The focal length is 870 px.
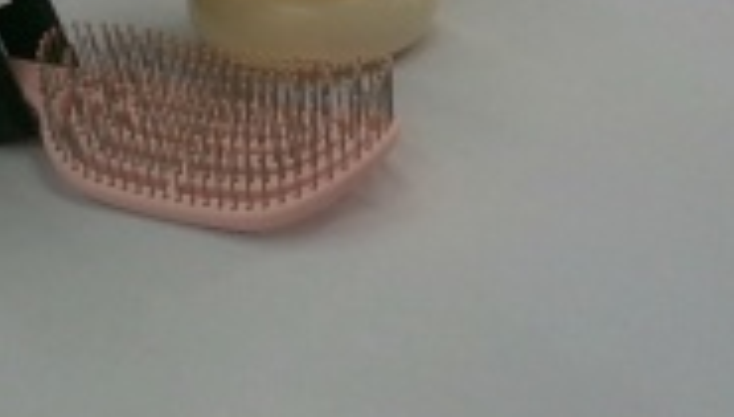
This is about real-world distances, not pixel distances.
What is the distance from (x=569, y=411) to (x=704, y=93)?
17.5 cm

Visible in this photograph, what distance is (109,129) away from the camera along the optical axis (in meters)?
0.28

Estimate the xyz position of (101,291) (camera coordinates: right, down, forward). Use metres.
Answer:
(-0.073, 0.023, 0.228)

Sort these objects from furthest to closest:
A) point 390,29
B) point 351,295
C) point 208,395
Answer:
1. point 390,29
2. point 351,295
3. point 208,395

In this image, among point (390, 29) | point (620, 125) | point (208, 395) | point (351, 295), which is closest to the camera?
point (208, 395)

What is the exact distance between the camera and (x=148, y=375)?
20.1 cm

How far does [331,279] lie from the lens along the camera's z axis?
23.2cm

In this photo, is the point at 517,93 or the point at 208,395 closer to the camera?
the point at 208,395

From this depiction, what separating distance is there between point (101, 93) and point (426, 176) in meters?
0.12

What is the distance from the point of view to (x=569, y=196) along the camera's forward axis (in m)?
0.27

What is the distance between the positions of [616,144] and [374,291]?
0.360ft

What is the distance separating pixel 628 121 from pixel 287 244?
0.431 ft

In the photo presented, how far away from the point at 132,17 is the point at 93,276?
0.20m

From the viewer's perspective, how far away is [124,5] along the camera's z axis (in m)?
0.41

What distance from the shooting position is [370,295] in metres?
0.23

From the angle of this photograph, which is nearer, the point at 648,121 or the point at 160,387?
the point at 160,387

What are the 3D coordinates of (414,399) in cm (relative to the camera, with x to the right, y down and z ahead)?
(1.0, 4.3, 19.4)

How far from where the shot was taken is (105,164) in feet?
0.89

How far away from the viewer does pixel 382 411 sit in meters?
0.19

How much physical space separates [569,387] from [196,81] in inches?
6.90

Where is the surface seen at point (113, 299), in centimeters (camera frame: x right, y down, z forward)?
(-6.9, 2.5, 22.6)

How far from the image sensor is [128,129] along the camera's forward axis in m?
0.28

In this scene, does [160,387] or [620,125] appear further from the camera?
[620,125]
